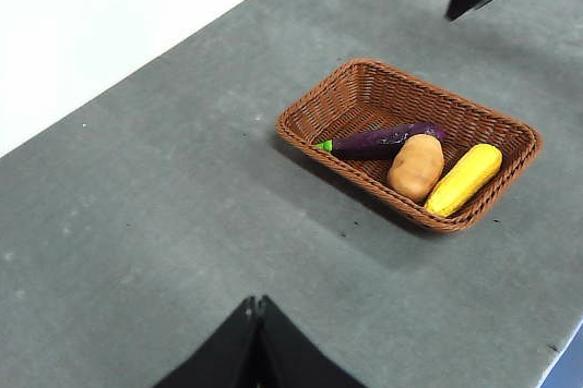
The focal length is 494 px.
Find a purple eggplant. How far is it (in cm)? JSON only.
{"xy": [385, 141], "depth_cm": 63.6}
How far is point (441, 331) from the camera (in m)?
0.53
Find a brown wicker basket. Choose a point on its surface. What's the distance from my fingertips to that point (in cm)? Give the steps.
Where the fingertips would meet: pixel (257, 312), depth ≈ 13.3 cm
Brown wicker basket: pixel (511, 135), depth ≈ 60.5 cm
Ahead = object depth − fingertip depth = 60.5 − 13.3 = 47.2 cm
Right of the fingertips ≈ 30.8 cm
Down from the fingertips ≈ -12.0 cm
Distance = √(ahead² + right² + down²) = √(47.2² + 30.8² + (-12.0)²) = 57.6 cm
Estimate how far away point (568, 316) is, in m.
0.52
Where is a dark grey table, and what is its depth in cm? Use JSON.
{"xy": [173, 245], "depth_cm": 65.0}
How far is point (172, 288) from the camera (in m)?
0.61
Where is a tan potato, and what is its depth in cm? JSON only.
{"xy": [415, 166], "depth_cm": 57.8}
